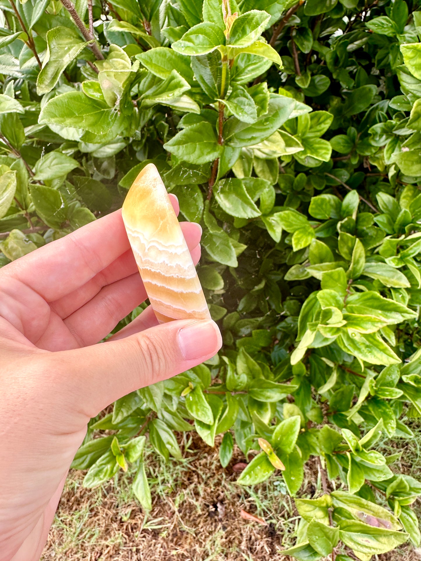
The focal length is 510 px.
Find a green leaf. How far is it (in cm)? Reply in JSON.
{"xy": [78, 113], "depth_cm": 31.7}
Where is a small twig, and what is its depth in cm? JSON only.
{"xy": [350, 189], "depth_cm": 52.6}
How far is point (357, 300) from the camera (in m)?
0.388
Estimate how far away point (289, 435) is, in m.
0.409
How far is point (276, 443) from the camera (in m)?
0.413
